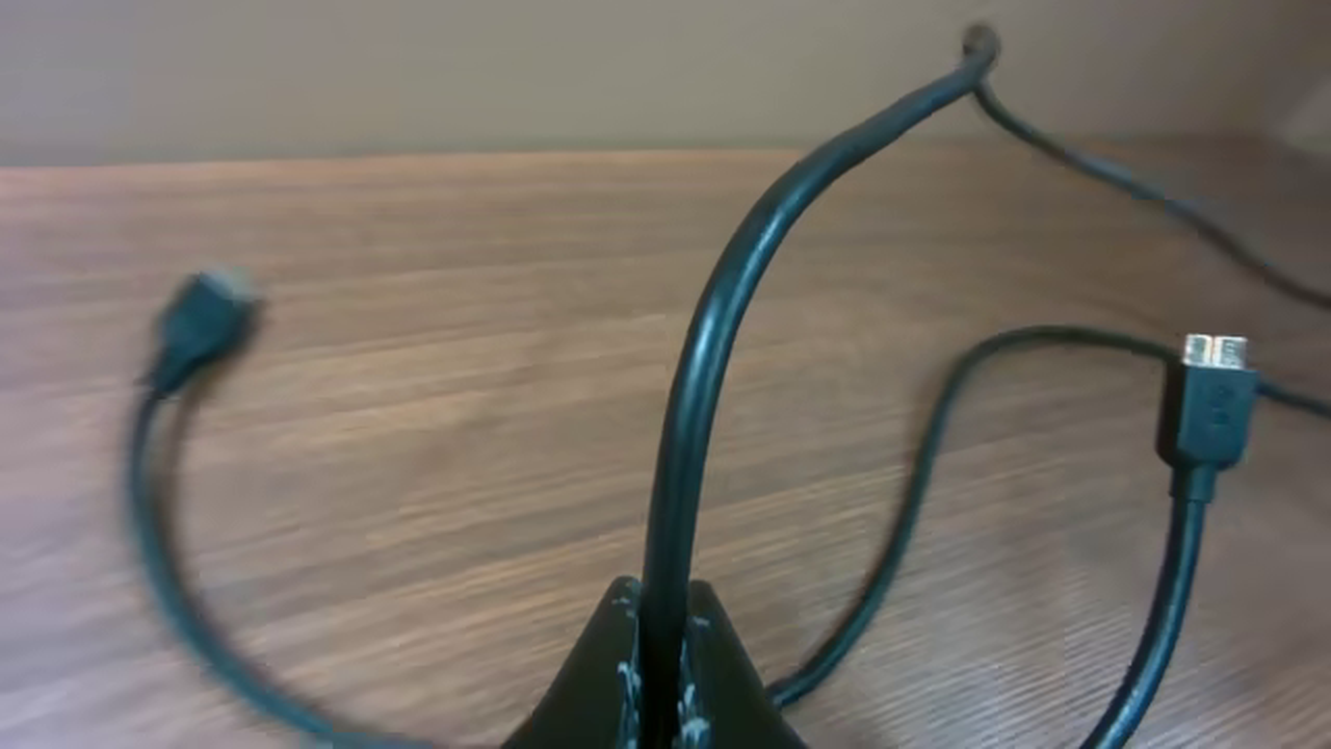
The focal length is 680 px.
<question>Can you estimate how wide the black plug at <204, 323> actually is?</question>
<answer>Approx. 0.024 m</answer>
